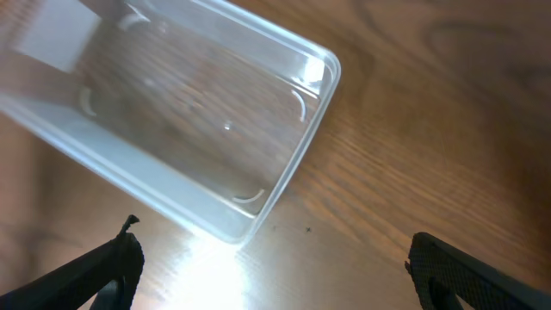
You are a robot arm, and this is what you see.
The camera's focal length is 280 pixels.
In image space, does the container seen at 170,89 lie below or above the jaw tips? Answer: above
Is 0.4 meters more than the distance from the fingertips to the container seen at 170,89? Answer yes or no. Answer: yes
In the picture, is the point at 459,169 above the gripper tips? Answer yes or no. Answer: yes
